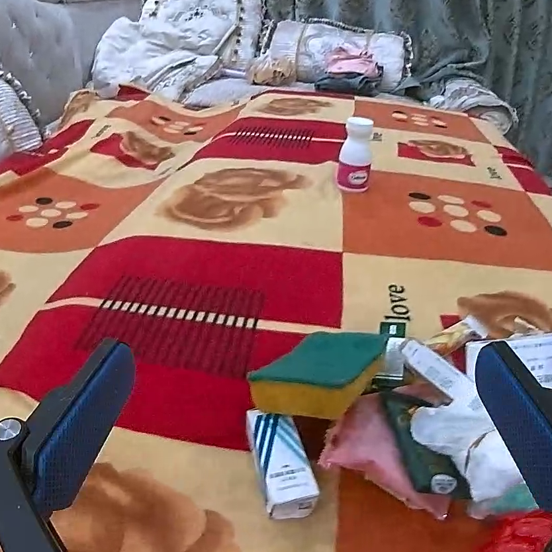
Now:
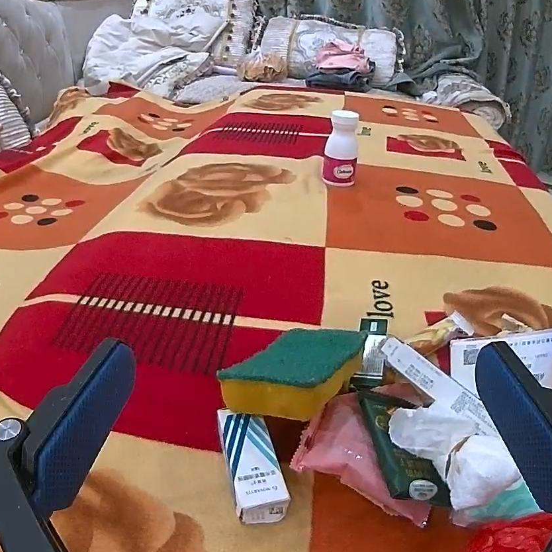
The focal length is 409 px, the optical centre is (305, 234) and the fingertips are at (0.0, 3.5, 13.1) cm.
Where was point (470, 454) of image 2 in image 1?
[490, 449]
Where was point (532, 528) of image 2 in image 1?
[547, 518]
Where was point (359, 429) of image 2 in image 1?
[383, 428]
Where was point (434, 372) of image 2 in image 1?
[453, 373]
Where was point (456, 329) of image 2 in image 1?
[470, 332]
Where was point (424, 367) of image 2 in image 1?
[443, 368]
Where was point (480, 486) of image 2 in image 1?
[499, 479]
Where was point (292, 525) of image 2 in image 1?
[320, 520]
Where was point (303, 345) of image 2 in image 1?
[326, 347]
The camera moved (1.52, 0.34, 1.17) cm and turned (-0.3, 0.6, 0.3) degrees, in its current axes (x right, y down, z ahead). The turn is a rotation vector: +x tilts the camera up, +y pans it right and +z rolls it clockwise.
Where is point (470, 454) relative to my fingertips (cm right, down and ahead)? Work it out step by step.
In image 1: (490, 449)
Lens distortion: too large to triangulate
Depth ~ 18.1 cm
Right of the camera ~ 8.7 cm
Down from the camera ~ 11.6 cm
Offset = (right, down, depth) - fingertips = (8.7, 11.6, 18.1) - (0.0, 3.5, 13.1) = (8.7, 8.1, 5.0) cm
If I closed now, would that point be between the fingertips? no
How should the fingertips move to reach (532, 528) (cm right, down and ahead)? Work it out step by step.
In image 1: (547, 518)
Lens distortion: too large to triangulate
Depth ~ 15.1 cm
Right of the camera ~ 12.2 cm
Down from the camera ~ 15.8 cm
Offset = (right, down, depth) - fingertips = (12.2, 15.8, 15.1) - (0.0, 3.5, 13.1) = (12.2, 12.3, 2.0) cm
If I closed now, would that point be between the fingertips? no
